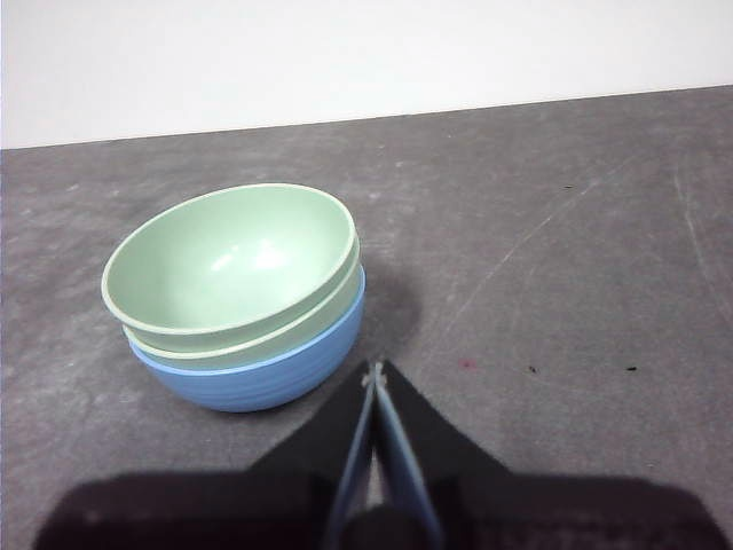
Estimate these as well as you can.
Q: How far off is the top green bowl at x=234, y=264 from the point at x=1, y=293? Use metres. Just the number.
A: 0.254
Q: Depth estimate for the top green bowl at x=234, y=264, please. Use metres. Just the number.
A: 0.352
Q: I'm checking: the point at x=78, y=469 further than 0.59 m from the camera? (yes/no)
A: no
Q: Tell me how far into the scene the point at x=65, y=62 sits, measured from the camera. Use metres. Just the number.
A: 0.769
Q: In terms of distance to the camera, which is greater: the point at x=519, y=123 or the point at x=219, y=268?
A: point at x=519, y=123
